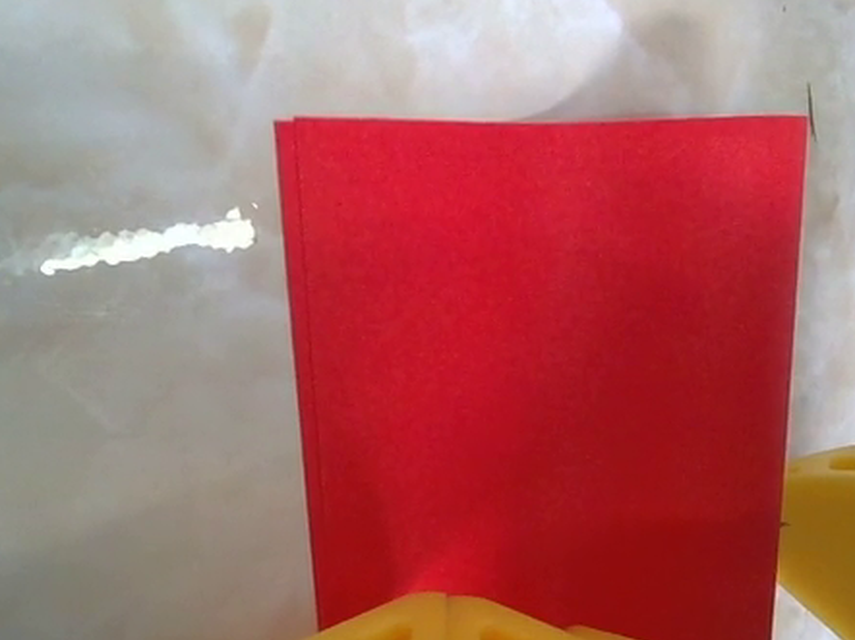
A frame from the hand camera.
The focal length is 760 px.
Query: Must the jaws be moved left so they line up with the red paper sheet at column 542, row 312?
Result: no
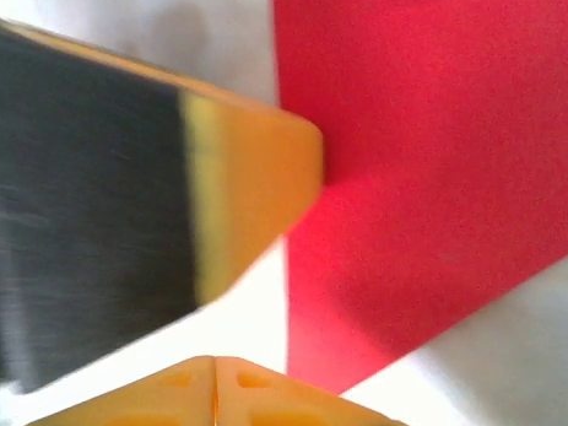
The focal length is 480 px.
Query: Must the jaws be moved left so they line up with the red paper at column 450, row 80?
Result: no
